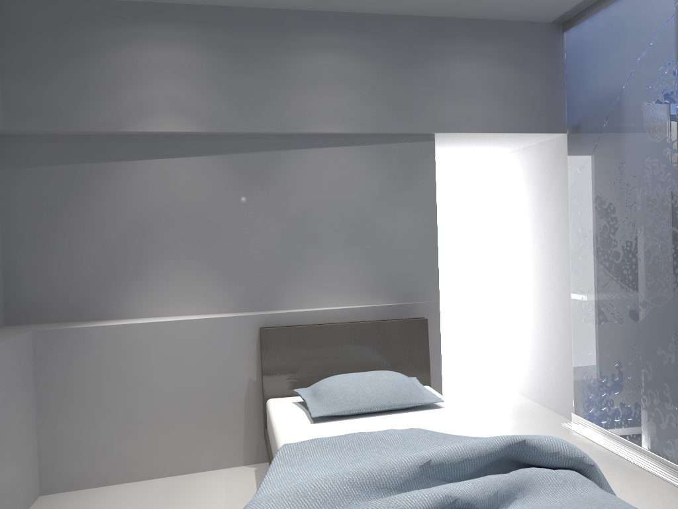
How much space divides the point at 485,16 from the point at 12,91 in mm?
2902

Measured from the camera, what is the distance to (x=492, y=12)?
3775 mm

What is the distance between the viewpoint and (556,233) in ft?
13.8

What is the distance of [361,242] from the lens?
3.77 metres

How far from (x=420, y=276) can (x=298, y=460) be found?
182 cm

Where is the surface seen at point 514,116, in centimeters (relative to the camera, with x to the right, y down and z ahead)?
(118, -92, 394)

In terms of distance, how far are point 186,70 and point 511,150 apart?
8.62 ft

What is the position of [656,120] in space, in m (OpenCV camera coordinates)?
(1.71, -0.72, 3.17)

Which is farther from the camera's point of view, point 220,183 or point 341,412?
point 220,183

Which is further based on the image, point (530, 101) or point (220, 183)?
point (530, 101)

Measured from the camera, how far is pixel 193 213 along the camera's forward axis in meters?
3.57

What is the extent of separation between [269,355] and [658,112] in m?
2.53

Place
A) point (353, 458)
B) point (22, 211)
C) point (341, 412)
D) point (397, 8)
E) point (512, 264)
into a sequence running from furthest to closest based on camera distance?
point (512, 264) → point (397, 8) → point (22, 211) → point (341, 412) → point (353, 458)

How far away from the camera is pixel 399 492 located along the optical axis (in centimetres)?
196

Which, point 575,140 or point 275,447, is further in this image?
point 575,140

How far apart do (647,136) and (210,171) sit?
2.52m

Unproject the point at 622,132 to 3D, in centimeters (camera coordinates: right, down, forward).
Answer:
(166, -71, 344)

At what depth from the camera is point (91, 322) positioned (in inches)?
135

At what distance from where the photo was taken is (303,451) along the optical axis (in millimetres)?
2350

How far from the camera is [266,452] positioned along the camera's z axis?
3.55 m

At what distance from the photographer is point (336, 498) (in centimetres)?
189

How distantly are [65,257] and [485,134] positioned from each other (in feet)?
9.08

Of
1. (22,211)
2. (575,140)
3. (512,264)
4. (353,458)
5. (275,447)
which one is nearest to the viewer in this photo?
(353,458)
